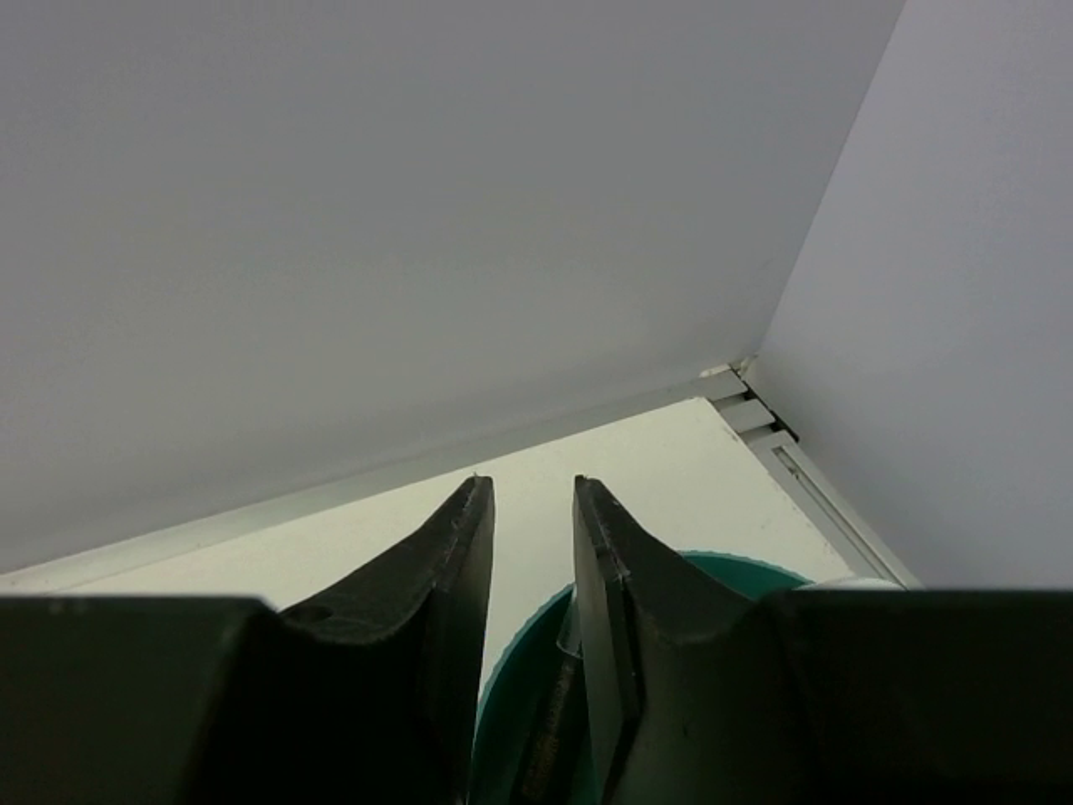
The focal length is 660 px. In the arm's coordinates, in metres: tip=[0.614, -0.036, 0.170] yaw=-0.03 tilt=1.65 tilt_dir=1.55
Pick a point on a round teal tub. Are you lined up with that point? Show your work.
Round teal tub: pixel (527, 663)
Going straight down, the gripper lands at: (512, 649)
Error right in the picture ≈ 0.005 m
Error up in the picture ≈ 0.000 m
Picture right, in the arm's axes = (cos(yaw), sin(yaw)) = (cos(-0.03), sin(-0.03)) = (1.000, -0.030)
Picture up, in the arm's axes = (-sin(yaw), cos(yaw)) = (0.030, 1.000)
Move = error right * picture right + error up * picture up = 0.005 * (1.000, -0.030) + 0.000 * (0.030, 1.000) = (0.005, 0.000) m
Goal = tip + move = (0.614, -0.036) + (0.005, 0.000) = (0.619, -0.036) m
Distance to move = sqrt(0.005^2 + 0.000^2) = 0.005 m
Lined up (within 0.02 m)? 0.005 < 0.02, so yes
